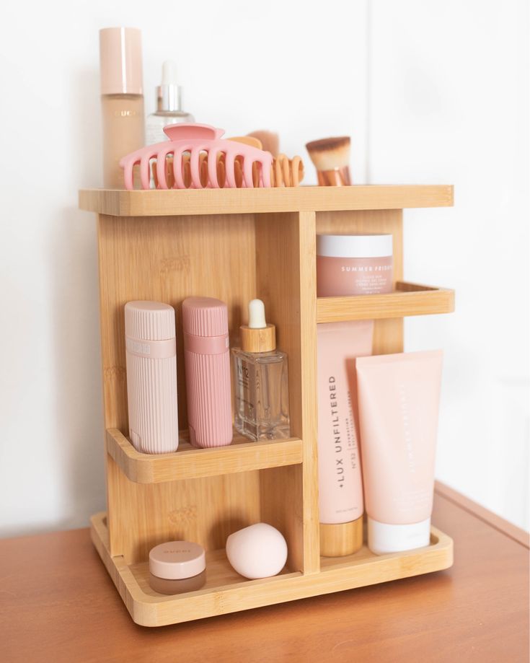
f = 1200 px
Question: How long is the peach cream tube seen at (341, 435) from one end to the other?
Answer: 17.3 centimetres end to end.

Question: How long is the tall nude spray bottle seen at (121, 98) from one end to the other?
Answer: 11.7 centimetres end to end.

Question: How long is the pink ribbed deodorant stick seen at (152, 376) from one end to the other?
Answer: 10.3 centimetres end to end.

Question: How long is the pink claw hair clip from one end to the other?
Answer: 10.2 centimetres end to end.

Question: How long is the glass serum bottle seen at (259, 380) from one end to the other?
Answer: 10.0 centimetres end to end.

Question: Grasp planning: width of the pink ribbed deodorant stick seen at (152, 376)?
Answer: I'd say 3.2 centimetres.

